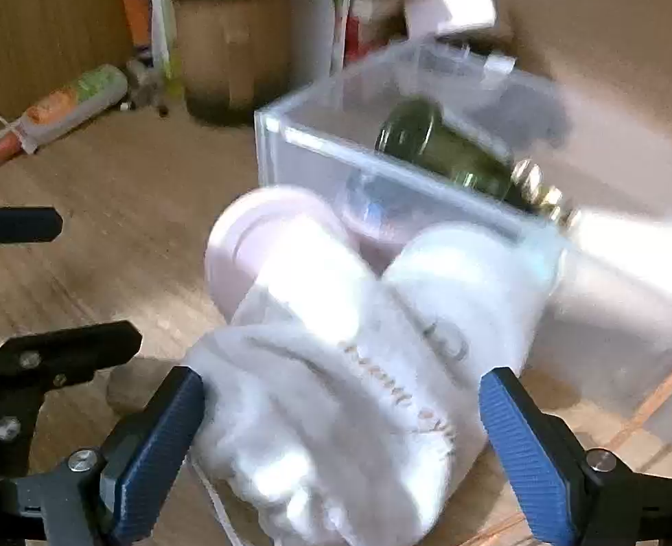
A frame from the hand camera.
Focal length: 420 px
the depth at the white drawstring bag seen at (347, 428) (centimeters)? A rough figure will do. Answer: 11
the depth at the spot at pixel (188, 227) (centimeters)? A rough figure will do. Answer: 24
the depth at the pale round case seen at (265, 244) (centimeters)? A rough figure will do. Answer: 15
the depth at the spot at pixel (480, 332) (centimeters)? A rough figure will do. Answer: 14
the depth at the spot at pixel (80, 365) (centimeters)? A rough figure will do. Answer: 12
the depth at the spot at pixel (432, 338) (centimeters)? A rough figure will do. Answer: 14
